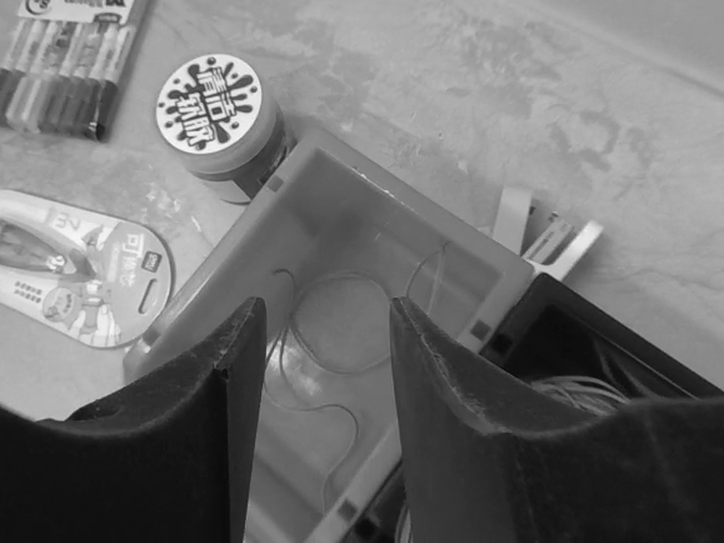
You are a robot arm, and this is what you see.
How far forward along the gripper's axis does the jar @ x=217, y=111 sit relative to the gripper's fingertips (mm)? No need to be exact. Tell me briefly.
148 mm along the approach axis.

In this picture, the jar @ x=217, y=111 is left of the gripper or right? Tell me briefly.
Should be left.

